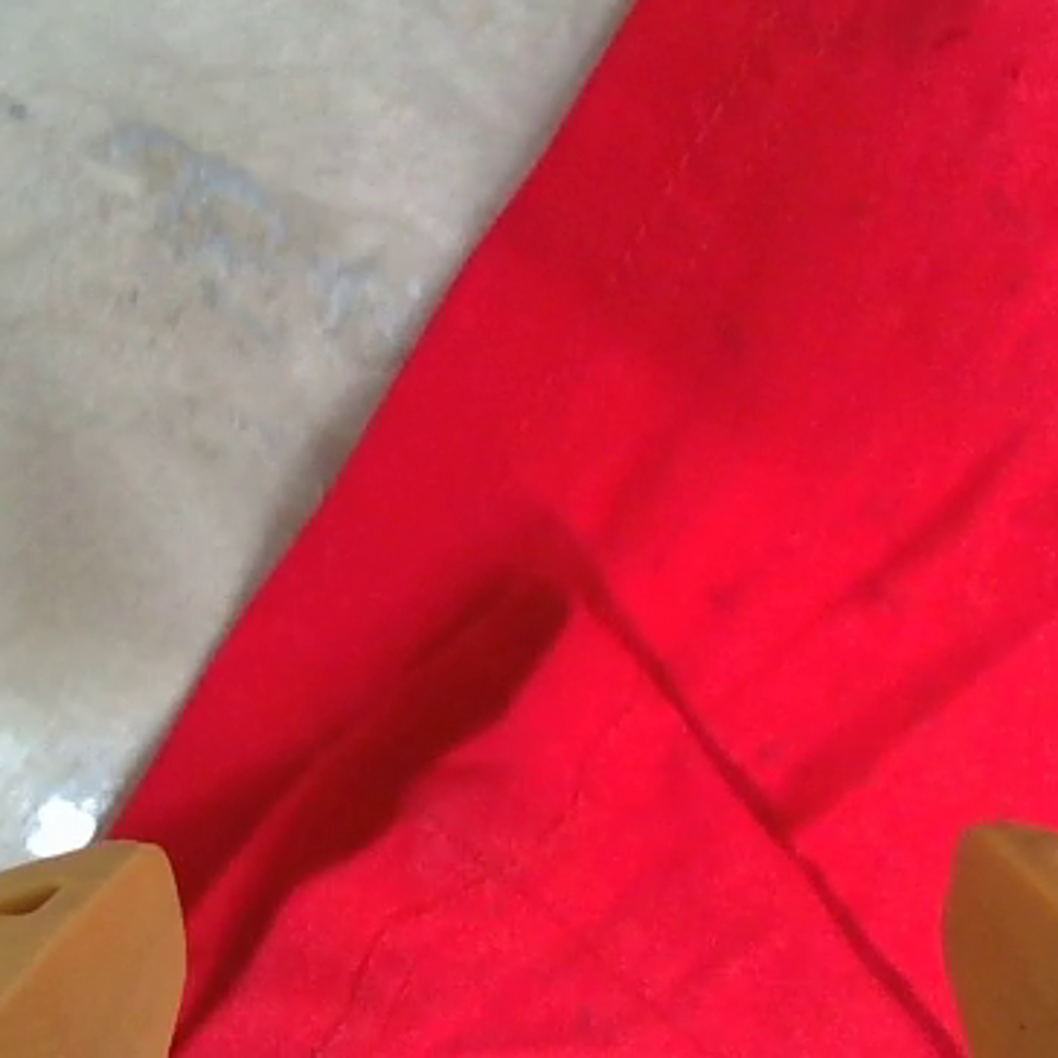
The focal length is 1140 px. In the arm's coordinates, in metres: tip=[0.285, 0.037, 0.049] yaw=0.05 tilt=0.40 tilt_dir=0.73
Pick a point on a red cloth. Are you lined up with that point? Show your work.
Red cloth: pixel (940, 420)
Where the gripper would land: (460, 725)
Error right in the picture ≈ 0.059 m
Error up in the picture ≈ 0.031 m
Picture right, in the arm's axes = (cos(yaw), sin(yaw)) = (cos(0.05), sin(0.05)) = (0.999, 0.050)
Picture up, in the arm's axes = (-sin(yaw), cos(yaw)) = (-0.050, 0.999)
Move = error right × picture right + error up × picture up = 0.059 × (0.999, 0.050) + 0.031 × (-0.050, 0.999) = (0.057, 0.034) m
Target = tip + move = (0.285, 0.037) + (0.057, 0.034) = (0.342, 0.071) m
Distance to move = √(0.057² + 0.034²) = 0.066 m
Lined up (within 0.02 m)? 0.066 ≥ 0.02, so no
